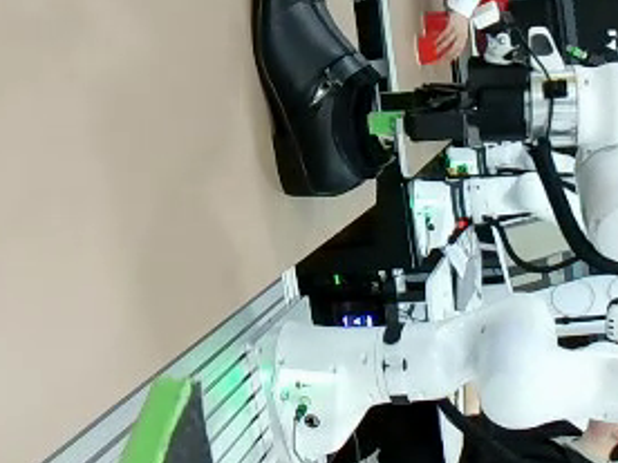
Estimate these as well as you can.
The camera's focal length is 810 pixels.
1. Please estimate how far the spot at (x=574, y=27) lies from the spot at (x=319, y=166). (Unit: centimetres) Answer in a sentence.
The distance from the spot at (x=574, y=27) to the spot at (x=319, y=166) is 375.4 centimetres.
2. Please estimate how far the spot at (x=392, y=356) lies from the spot at (x=92, y=358). (Unit: centimetres) Answer in a sentence.
The distance from the spot at (x=392, y=356) to the spot at (x=92, y=358) is 64.0 centimetres.
3. Please estimate how far the spot at (x=249, y=334) lies from the spot at (x=301, y=457). (Unit: centimetres) Answer in a sentence.
The distance from the spot at (x=249, y=334) to the spot at (x=301, y=457) is 20.6 centimetres.
4. Camera-to-spot at (x=574, y=27) range? (Unit: centimetres) Answer in a sentence.
The scene depth at the spot at (x=574, y=27) is 415.3 centimetres.
5. The spot at (x=319, y=166) vs the spot at (x=301, y=457): is the first one farther from the camera? Write 1 for yes and 0 for no.
0
6. What distance is the spot at (x=249, y=334) from the camera at? (Unit: centimetres) Answer in a sentence.
The scene depth at the spot at (x=249, y=334) is 105.9 centimetres.
7. What distance separates the spot at (x=92, y=358) from the camera? (Unit: centimetres) Answer in a sentence.
Measured from the camera, the spot at (x=92, y=358) is 49.8 centimetres away.
8. What depth would a depth sensor at the camera report for the spot at (x=392, y=356)? (Unit: centimetres) Answer in a sentence.
The spot at (x=392, y=356) is at a depth of 108.1 centimetres.
